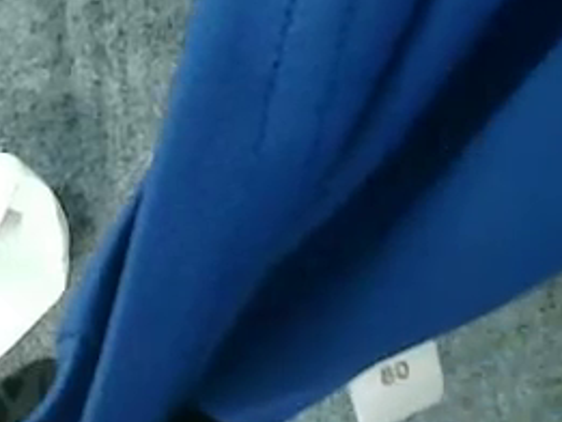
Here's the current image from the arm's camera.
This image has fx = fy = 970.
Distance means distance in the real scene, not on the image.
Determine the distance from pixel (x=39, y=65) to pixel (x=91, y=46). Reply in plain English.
I get 0.5 inches.

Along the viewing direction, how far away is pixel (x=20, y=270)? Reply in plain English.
Its depth is about 7.3 inches.

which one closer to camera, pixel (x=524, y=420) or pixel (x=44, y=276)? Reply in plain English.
Pixel (x=44, y=276) is the nearer one.

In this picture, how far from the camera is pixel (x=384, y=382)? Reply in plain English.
Depth: 8.4 inches.

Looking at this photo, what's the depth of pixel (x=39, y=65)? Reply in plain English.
The camera is 7.8 inches from pixel (x=39, y=65).

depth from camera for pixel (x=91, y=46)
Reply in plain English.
Roughly 7.8 inches from the viewpoint.

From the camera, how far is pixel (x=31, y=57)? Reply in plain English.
It's 7.8 inches away.

